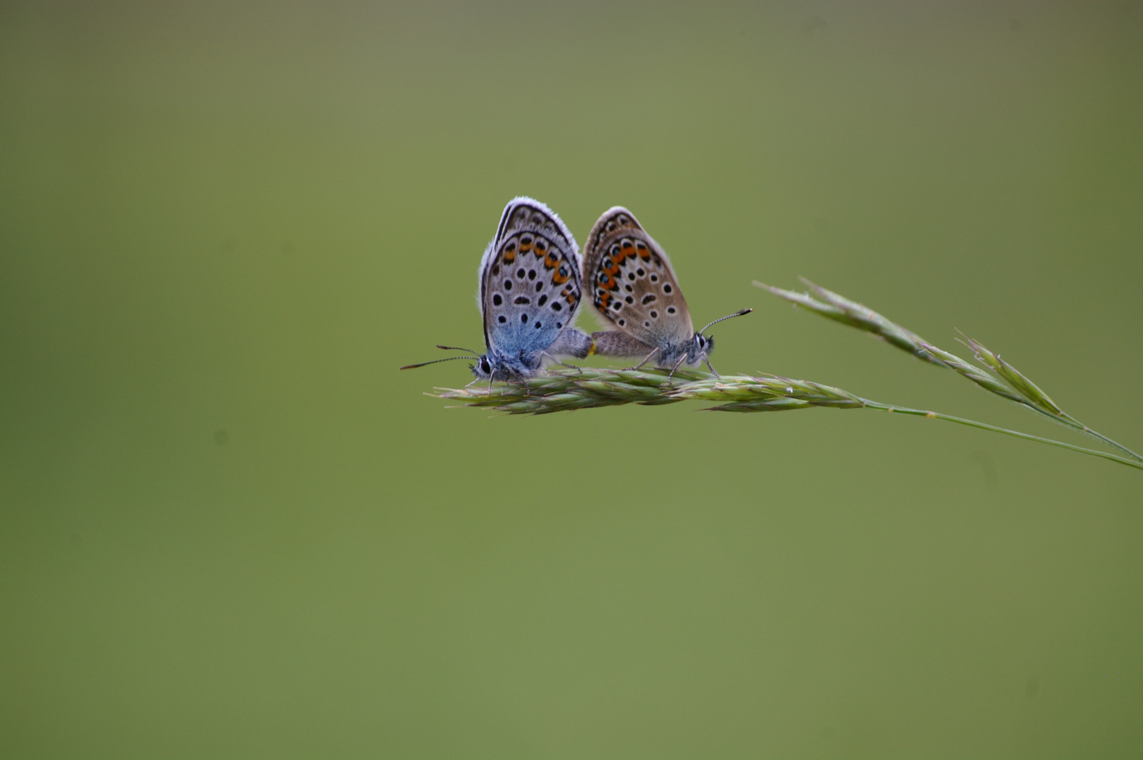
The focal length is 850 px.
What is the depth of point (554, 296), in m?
0.070
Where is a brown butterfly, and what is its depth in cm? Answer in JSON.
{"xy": [640, 297], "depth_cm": 7.0}
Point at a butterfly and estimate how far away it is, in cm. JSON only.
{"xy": [527, 295], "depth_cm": 6.9}
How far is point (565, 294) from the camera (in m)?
0.071
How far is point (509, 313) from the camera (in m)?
0.070
